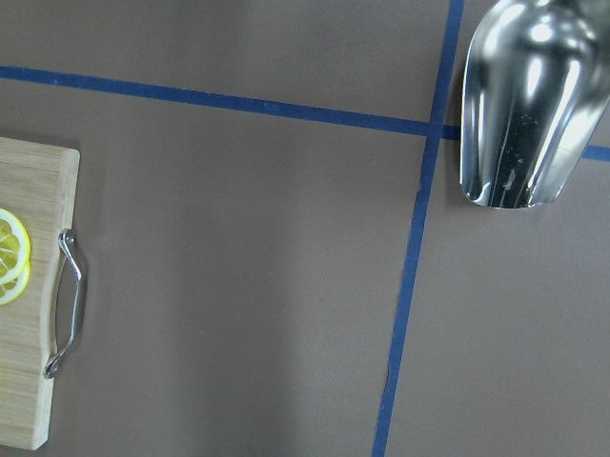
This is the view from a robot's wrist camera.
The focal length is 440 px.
### The metal scoop near (x=524, y=104) or the spot at (x=141, y=253): which one is farther away from the camera? Tell me briefly.
the spot at (x=141, y=253)

